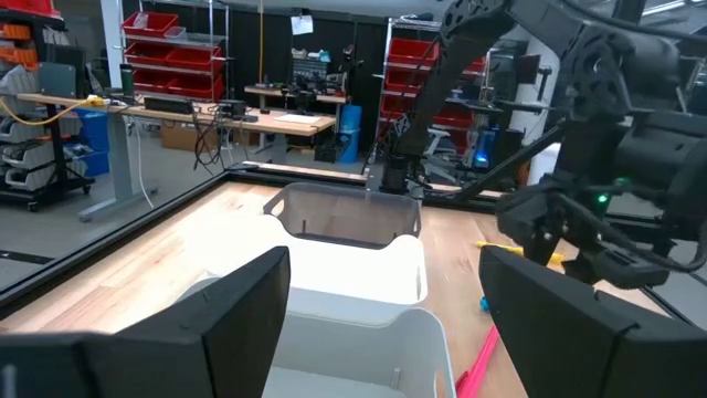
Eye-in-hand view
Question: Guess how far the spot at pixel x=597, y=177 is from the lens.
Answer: The spot at pixel x=597, y=177 is at a depth of 335 mm.

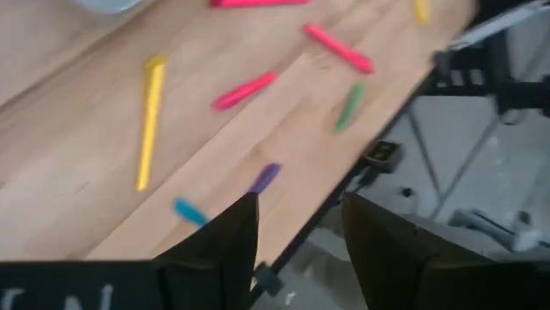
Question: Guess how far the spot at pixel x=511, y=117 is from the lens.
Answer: The spot at pixel x=511, y=117 is at a depth of 719 mm.

